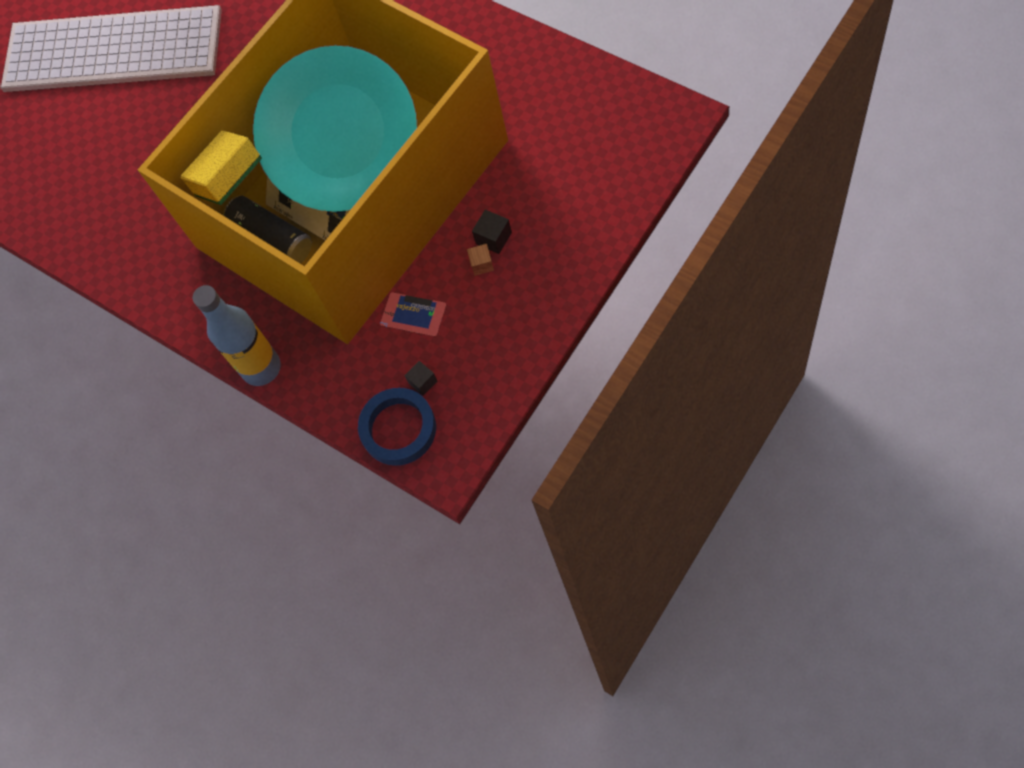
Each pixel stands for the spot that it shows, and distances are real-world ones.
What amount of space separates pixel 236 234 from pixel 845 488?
137.9cm

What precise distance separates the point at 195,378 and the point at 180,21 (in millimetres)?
931

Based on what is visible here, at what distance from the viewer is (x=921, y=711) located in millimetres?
2300

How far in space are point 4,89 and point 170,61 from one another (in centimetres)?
28.4

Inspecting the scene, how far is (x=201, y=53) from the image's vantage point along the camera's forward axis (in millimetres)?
2005

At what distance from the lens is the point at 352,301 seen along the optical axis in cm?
173.8

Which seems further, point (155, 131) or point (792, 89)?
point (792, 89)

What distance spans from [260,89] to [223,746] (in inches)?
51.63

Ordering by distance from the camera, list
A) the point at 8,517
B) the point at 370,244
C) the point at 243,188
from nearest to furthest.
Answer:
the point at 370,244 → the point at 243,188 → the point at 8,517

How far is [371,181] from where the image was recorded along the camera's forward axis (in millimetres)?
1747

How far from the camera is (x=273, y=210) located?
6.209 feet

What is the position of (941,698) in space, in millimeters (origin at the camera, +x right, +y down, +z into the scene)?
(792, 580, 2304)

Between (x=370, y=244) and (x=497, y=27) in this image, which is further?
(x=497, y=27)

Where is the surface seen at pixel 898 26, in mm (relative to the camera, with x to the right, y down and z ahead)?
(886, -820, 2863)

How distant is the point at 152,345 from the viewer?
109.95 inches

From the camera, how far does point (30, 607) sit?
102.15 inches

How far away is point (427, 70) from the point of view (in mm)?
1840

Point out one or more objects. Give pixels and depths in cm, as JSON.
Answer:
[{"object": "bottle", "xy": [237, 338], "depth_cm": 165.5}]
